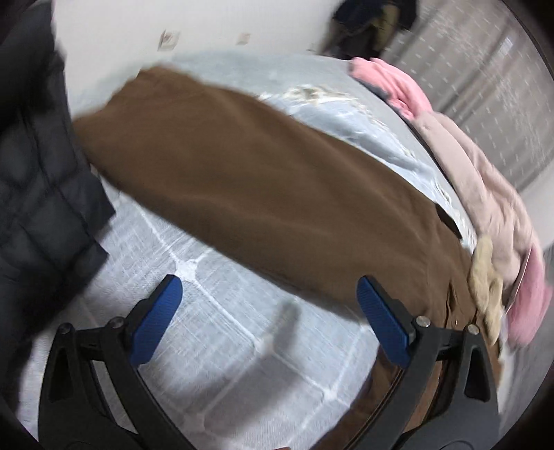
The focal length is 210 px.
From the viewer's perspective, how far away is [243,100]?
17.5 cm

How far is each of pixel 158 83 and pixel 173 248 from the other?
0.163m

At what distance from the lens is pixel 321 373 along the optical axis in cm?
11.4

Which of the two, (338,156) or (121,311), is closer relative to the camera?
(121,311)

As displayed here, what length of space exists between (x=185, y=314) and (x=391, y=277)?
15.6cm

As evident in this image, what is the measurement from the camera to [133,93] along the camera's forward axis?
0.144m

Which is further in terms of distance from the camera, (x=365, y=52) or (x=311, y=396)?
(x=365, y=52)

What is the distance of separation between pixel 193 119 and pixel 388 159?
0.905ft

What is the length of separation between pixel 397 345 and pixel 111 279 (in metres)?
0.145

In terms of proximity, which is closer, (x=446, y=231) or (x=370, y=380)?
(x=370, y=380)

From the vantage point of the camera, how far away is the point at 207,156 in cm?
13.9

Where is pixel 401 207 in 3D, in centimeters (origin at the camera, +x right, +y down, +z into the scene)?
(13.8, -1.3, 19.6)

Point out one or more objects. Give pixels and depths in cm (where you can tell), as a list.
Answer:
- blanket (225, 332): 10.8 cm
- black quilted garment (38, 180)

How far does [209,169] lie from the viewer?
0.447ft

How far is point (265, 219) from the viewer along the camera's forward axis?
0.134 metres

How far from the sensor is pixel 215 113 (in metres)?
0.156

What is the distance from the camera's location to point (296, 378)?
108 millimetres

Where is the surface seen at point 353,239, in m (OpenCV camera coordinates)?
(0.063, 0.014, 0.154)
